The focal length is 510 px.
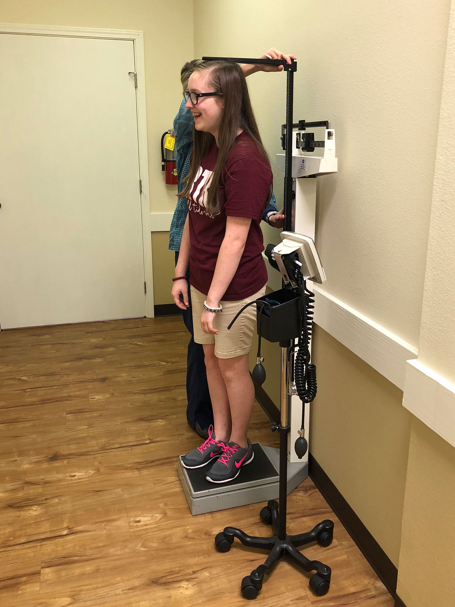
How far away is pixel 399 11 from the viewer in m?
1.31

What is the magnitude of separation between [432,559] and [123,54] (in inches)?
141

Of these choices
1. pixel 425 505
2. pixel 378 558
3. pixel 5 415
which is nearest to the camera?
pixel 425 505

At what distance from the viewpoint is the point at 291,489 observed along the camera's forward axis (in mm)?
2018

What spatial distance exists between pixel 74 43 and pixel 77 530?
10.3ft

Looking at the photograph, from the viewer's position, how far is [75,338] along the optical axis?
3717mm

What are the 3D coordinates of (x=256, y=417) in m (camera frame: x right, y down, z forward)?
(0.15, 0.58, 2.61)

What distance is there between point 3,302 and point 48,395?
4.35ft

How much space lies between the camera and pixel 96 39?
11.7 ft

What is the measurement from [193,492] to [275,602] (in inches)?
19.2

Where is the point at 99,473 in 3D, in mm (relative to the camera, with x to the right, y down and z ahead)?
(-541, 717, 2170)

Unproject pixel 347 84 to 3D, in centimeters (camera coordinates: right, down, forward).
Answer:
(38, -69, 161)

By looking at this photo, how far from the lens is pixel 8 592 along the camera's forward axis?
61.9 inches

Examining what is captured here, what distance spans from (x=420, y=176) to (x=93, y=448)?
182 cm

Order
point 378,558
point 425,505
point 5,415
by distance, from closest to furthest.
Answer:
point 425,505 → point 378,558 → point 5,415

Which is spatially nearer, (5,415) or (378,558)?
(378,558)

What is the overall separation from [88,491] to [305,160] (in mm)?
1509

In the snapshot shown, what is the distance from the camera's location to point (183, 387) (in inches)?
116

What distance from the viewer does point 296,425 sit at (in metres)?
2.04

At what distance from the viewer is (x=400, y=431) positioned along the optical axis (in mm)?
1473

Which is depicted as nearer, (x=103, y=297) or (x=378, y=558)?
(x=378, y=558)

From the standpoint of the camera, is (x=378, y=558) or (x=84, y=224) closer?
(x=378, y=558)

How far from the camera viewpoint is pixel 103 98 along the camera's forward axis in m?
3.66
